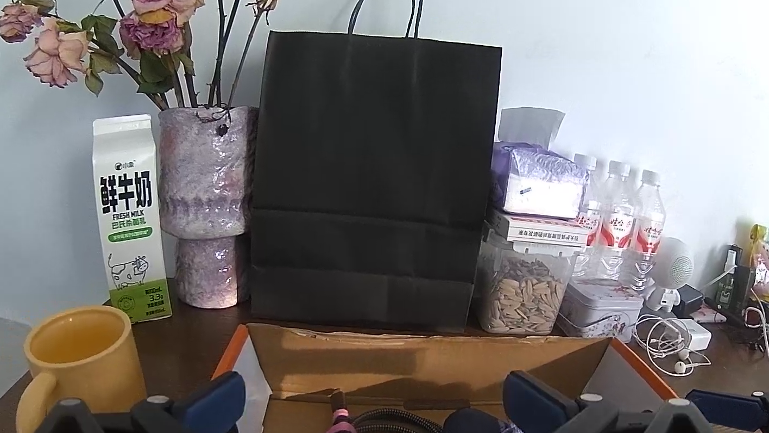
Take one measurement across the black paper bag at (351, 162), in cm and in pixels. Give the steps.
Actual size ≈ 24.9 cm
Edge pixels: (255, 154), (490, 174)
Size in pixels = √((490 - 255)² + (174 - 154)²) = 236 px
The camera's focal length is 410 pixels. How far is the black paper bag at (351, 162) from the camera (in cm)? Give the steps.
Distance = focal length × actual size / size in pixels = 410 × 24.9 / 236 = 43.3 cm
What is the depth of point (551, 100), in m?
0.480
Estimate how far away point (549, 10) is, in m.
0.434
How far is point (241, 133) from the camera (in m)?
0.410
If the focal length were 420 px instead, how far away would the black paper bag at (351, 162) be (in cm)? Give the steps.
Distance = focal length × actual size / size in pixels = 420 × 24.9 / 236 = 44.3 cm
